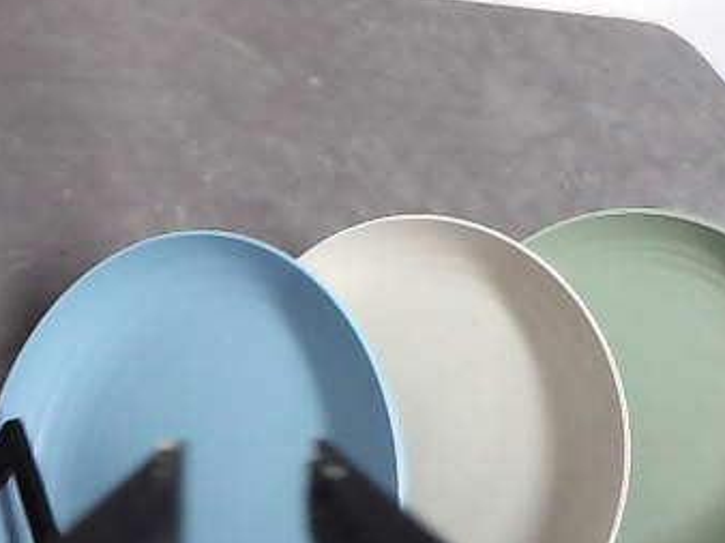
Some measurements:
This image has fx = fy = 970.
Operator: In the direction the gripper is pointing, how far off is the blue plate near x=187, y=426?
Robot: about 9.6 in
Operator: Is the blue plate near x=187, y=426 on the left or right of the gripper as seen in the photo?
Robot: left
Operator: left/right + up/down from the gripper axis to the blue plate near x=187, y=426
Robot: 1.0 in left, 5.1 in down
